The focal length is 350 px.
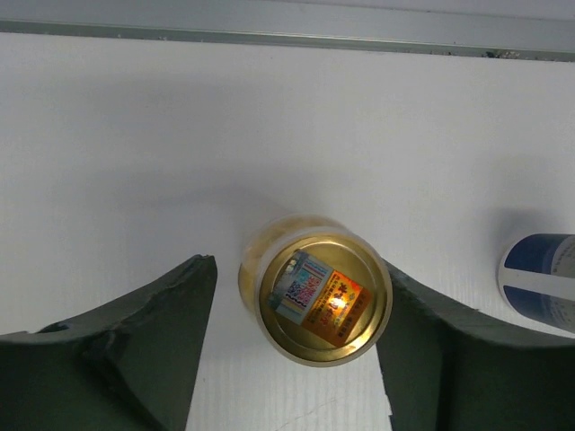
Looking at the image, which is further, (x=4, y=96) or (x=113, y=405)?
(x=4, y=96)

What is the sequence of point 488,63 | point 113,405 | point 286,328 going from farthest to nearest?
point 488,63 > point 286,328 > point 113,405

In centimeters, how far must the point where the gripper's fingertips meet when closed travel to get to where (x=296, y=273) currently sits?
5.4

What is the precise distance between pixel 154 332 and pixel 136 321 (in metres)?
0.010

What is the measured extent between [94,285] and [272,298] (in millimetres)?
130

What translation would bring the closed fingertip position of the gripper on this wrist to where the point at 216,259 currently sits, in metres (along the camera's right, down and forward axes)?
(-0.038, 0.004, 0.038)

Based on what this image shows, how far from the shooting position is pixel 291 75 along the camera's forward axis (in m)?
0.194

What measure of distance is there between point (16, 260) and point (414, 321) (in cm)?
19.3

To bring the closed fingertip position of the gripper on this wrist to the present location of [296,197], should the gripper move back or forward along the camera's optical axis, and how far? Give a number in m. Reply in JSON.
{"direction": "forward", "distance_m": 0.043}

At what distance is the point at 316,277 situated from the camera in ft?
0.313

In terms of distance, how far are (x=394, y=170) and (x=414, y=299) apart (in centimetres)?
11.9

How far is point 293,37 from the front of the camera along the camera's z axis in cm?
20.0

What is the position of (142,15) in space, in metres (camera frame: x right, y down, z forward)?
(-0.080, -0.113, 0.193)

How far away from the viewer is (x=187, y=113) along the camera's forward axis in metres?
0.187

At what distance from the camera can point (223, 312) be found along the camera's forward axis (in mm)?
187

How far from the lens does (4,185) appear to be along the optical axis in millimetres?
178

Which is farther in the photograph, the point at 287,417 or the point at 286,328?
the point at 287,417

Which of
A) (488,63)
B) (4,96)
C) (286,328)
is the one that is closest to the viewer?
(286,328)

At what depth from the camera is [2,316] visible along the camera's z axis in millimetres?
176

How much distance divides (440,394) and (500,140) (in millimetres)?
183

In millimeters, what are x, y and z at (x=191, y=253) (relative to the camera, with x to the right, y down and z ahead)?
(-51, 18, 186)

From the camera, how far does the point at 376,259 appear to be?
9.9cm

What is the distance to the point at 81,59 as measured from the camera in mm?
183

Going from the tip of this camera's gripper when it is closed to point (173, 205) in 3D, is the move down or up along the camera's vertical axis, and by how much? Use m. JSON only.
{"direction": "up", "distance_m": 0.025}

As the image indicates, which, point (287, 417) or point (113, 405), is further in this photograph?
point (287, 417)

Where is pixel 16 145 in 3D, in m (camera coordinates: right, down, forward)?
(-0.139, -0.038, 0.179)

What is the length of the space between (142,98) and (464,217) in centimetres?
19.0
